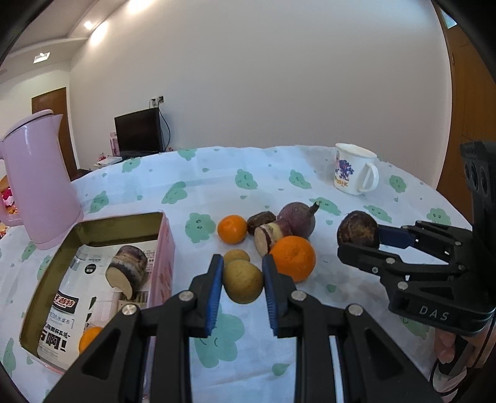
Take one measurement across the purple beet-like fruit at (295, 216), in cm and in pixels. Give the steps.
Physical span ≈ 4.7 cm
Opposite edges: (279, 213), (315, 221)
Apparent span = √((315 − 279)² + (221 − 213)²) = 37 px
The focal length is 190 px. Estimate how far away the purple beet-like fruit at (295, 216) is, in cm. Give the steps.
Distance = focal length × physical span ÷ apparent span = 190 × 4.7 ÷ 37 = 24.1 cm
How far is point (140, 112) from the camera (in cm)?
146.1
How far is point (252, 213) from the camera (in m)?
0.297
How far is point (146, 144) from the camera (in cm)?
162.4
